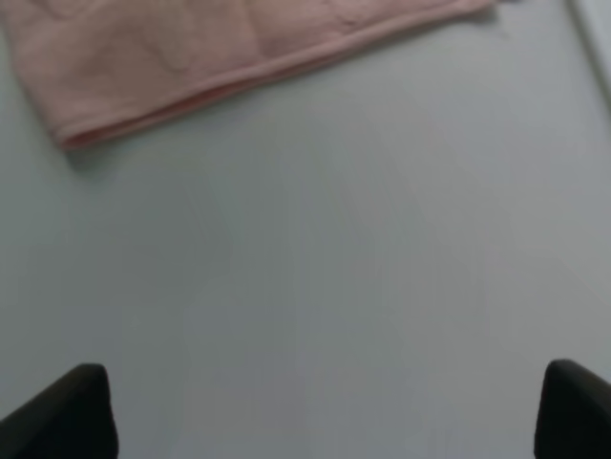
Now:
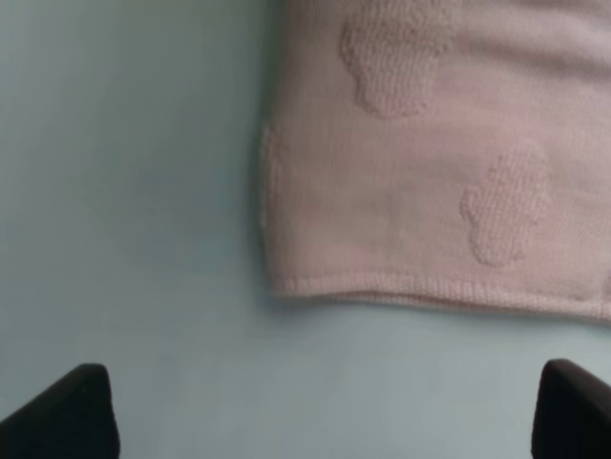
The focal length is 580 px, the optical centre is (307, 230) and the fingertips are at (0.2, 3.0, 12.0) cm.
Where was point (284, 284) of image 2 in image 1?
[56, 135]
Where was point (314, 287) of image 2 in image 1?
[75, 129]
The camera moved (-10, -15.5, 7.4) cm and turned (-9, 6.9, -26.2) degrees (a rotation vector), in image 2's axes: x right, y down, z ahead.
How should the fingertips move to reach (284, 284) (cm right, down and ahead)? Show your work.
In image 1: (56, 135)
Lens distortion: small
Without the rotation = (56, 135) rotated by (9, -6.9, 26.2) degrees = (53, -99)
Shift in y = -99 − 284 = -383 px
Pixels from centre = -99 − 230 = -329 px
Depth = (focal length × move down − pixels from centre × move ahead) / shift = (580 × (-15.5) − (-329) × 7.4) / (-383) = (-8990 − (-2434.6)) / (-383) = -6555.4 / (-383) = 17.1 cm
Right of the camera = (x − centre x) × depth / focal length = (284 − 307) × 17.1 / 580 = -0.7 cm
Down from the camera = (y − centre y) × depth / focal length = (284 − 230) × 17.1 / 580 = 1.6 cm
Offset = (right, down, depth) − fingertips = (-0.7, 1.6, 17.1) − (0.2, 3.0, 12.0) = (-0.9, -1.4, 5.1) cm
Between the fingers? no
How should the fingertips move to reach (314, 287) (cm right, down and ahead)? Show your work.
In image 1: (75, 129)
Lens distortion: small
Without the rotation = (75, 129) rotated by (9, -6.9, 26.2) degrees = (76, -95)
Shift in y = -95 − 287 = -382 px
Pixels from centre = -95 − 230 = -325 px
Depth = (focal length × move down − pixels from centre × move ahead) / shift = (580 × (-15.5) − (-325) × 7.4) / (-382) = (-8990 − (-2405)) / (-382) = -6585 / (-382) = 17.2 cm
Right of the camera = (x − centre x) × depth / focal length = (314 − 307) × 17.2 / 580 = 0.2 cm
Down from the camera = (y − centre y) × depth / focal length = (287 − 230) × 17.2 / 580 = 1.7 cm
Offset = (right, down, depth) − fingertips = (0.2, 1.7, 17.2) − (0.2, 3.0, 12.0) = (0.0, -1.3, 5.2) cm
Between the fingers? no
